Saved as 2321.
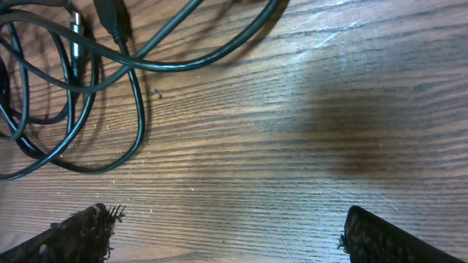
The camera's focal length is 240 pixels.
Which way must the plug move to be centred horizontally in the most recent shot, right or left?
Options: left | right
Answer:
right
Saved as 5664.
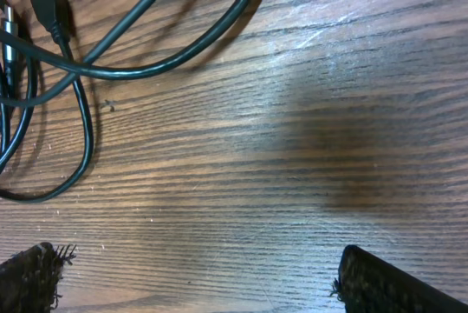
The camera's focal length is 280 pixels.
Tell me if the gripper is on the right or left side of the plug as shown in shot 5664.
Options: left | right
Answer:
right
